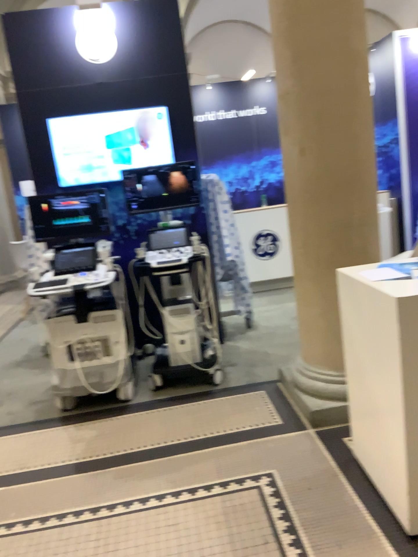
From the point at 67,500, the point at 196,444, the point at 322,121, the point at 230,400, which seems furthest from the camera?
the point at 230,400

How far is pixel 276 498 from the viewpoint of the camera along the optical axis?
216 cm

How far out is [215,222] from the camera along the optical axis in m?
4.25

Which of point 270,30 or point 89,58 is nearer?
point 270,30

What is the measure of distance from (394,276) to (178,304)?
6.58 feet

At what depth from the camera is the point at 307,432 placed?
2697 mm

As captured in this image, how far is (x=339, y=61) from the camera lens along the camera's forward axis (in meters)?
2.51

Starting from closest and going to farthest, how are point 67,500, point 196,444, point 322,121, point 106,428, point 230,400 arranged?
point 67,500 < point 322,121 < point 196,444 < point 106,428 < point 230,400

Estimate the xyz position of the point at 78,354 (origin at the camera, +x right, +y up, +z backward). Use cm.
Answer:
(-95, -61, -344)

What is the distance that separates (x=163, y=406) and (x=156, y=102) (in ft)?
8.10

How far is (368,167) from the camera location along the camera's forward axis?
2578 millimetres

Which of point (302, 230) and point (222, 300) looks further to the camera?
point (222, 300)

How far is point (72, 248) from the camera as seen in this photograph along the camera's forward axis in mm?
3523

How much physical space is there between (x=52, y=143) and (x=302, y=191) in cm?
220

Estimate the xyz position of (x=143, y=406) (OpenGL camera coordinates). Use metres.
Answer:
(-0.45, -0.94, -3.27)

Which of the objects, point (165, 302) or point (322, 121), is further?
point (165, 302)

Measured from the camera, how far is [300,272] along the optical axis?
2.82m

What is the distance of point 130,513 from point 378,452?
1.17m

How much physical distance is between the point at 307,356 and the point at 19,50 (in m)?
3.23

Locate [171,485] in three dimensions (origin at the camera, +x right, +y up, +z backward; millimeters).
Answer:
(-181, -1068, -2344)

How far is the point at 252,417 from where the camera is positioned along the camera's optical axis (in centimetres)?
296

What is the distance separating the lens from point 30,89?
3.79m

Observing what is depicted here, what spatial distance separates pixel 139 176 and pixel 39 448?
1.99 metres
